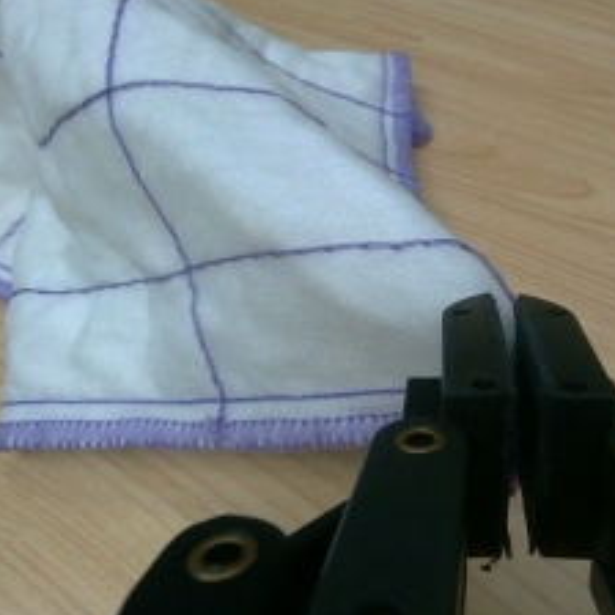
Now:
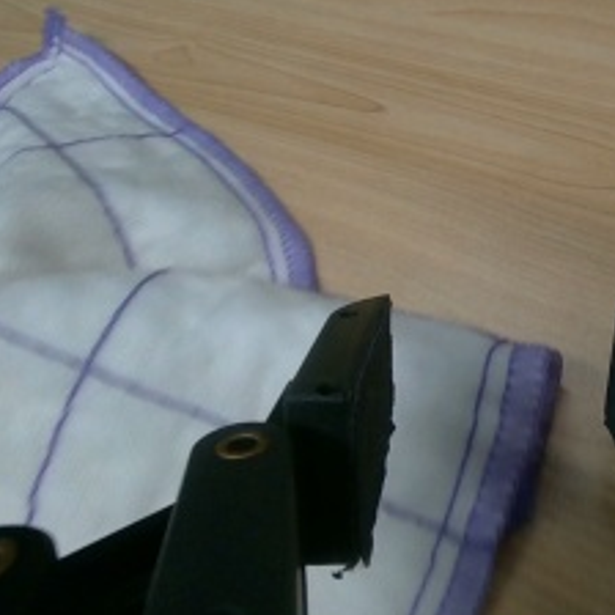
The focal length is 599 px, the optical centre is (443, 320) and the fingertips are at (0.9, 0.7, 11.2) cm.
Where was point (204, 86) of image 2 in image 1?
[288, 12]
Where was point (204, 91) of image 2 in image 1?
[288, 15]
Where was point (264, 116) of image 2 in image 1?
[335, 33]
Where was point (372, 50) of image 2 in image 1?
[412, 8]
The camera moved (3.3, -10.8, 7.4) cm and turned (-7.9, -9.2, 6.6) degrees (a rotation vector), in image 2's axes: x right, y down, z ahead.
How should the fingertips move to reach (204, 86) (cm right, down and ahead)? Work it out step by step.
In image 1: (288, 12)
Lens distortion: small
Corrected for the turn = (288, 12) rotated by (7.9, 9.2, -6.6) degrees = (338, -72)
Disparity in y = -72 − 86 = -158 px
Pixels from centre = -72 − 320 = -392 px
Depth = (focal length × move down − pixels from centre × move ahead) / disparity = (599 × (-10.8) − (-392) × 7.4) / (-158) = (-6469.2 − (-2900.8)) / (-158) = -3568.4 / (-158) = 22.6 cm
Right of the camera = (x − centre x) × depth / focal length = (204 − 443) × 22.6 / 599 = -9.0 cm
Down from the camera = (y − centre y) × depth / focal length = (86 − 320) × 22.6 / 599 = -8.8 cm
From the fingertips = (right, down, depth) − fingertips = (-9.0, -8.8, 22.6) − (0.9, 0.7, 11.2) = (-9.9, -9.5, 11.4) cm
Would the fingertips close on that exact spot? no
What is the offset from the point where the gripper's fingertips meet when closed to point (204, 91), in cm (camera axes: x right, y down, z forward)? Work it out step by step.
In image 1: (288, 15)
Lens distortion: small
Corrected for the turn = (288, 15) rotated by (7.9, 9.2, -6.6) degrees = (339, -69)
Disparity in y = -69 − 91 = -160 px
Pixels from centre = -69 − 320 = -389 px
Depth = (focal length × move down − pixels from centre × move ahead) / disparity = (599 × (-10.8) − (-389) × 7.4) / (-160) = (-6469.2 − (-2878.6)) / (-160) = -3590.6 / (-160) = 22.4 cm
Right of the camera = (x − centre x) × depth / focal length = (204 − 443) × 22.4 / 599 = -8.9 cm
Down from the camera = (y − centre y) × depth / focal length = (91 − 320) × 22.4 / 599 = -8.6 cm
From the fingertips = (right, down, depth) − fingertips = (-8.9, -8.6, 22.4) − (0.9, 0.7, 11.2) = (-9.8, -9.3, 11.2) cm
Would the fingertips close on that exact spot? no
